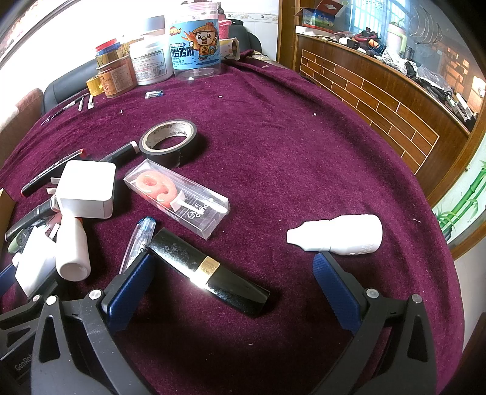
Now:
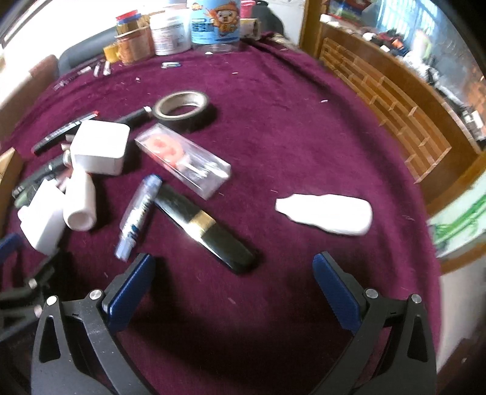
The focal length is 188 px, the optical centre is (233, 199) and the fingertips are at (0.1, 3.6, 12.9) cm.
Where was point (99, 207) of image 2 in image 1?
[92, 255]
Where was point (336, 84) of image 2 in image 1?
[323, 95]
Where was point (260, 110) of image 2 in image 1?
[251, 133]
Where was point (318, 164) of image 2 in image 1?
[319, 183]
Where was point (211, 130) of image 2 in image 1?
[203, 160]
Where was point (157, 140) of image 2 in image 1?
[146, 178]
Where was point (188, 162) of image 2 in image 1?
[182, 199]
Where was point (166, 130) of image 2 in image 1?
[155, 166]
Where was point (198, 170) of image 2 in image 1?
[194, 207]
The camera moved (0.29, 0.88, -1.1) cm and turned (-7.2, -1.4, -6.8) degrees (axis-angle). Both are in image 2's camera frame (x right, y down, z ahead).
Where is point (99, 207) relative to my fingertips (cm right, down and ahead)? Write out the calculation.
Same point in image 1: (92, 255)
Lens distortion: too large to triangulate
Estimated depth ≈ 13.1 cm
Right of the camera ≈ -11.5 cm
Down from the camera ≈ 0.7 cm
Offset = (right, down, depth) − fingertips = (-11.5, 0.7, 13.1) − (0.1, 3.6, 12.9) = (-11.6, -2.9, 0.2) cm
Between the fingers? no
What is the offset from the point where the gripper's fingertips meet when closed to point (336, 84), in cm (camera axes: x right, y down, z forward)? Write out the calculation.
Same point in image 1: (323, 95)
Lens distortion: too large to triangulate
Estimated depth ≈ 20.9 cm
Right of the camera ≈ 15.3 cm
Down from the camera ≈ -17.0 cm
Offset = (right, down, depth) − fingertips = (15.3, -17.0, 20.9) − (0.1, 3.6, 12.9) = (15.2, -20.6, 8.0) cm
Between the fingers? no
